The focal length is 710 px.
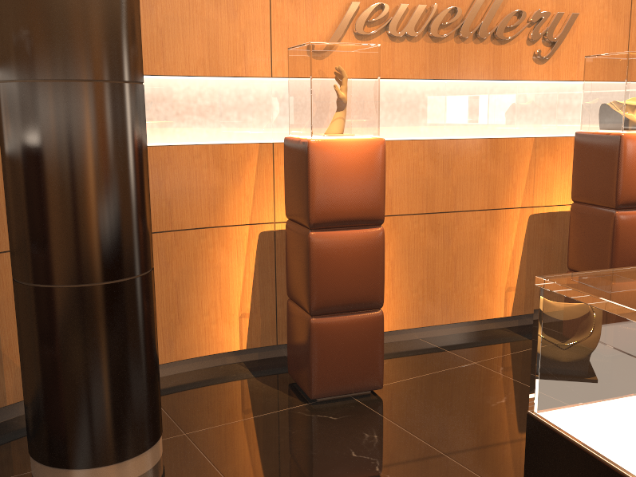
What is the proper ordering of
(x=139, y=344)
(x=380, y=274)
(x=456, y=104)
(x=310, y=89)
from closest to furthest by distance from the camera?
1. (x=139, y=344)
2. (x=310, y=89)
3. (x=380, y=274)
4. (x=456, y=104)

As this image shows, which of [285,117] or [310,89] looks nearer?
[310,89]

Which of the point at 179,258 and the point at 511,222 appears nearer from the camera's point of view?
the point at 179,258

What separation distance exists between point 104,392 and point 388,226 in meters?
2.39

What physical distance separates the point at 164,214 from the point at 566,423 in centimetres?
303

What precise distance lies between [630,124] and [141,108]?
3.07 m

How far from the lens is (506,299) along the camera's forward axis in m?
5.31

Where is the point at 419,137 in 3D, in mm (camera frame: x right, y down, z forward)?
(695, -692, 4847)

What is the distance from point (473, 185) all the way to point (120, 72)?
9.38 ft

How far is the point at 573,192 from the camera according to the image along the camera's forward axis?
4885 millimetres

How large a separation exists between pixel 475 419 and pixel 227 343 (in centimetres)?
167

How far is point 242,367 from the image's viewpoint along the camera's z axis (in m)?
4.63

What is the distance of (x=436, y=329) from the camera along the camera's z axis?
5205mm

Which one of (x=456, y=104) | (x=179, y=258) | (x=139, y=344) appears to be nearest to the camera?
(x=139, y=344)

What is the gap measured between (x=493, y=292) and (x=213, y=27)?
274cm

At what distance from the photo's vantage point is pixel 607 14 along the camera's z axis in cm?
519

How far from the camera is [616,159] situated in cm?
447

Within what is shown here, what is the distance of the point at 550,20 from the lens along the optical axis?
5031mm

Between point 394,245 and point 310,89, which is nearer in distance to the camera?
point 310,89

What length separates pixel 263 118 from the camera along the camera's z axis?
4463 millimetres

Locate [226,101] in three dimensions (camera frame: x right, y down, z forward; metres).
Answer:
(-0.56, -0.84, 4.36)

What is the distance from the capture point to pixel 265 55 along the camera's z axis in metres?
4.40

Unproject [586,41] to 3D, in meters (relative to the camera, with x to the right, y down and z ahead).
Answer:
(1.96, -1.44, 5.16)
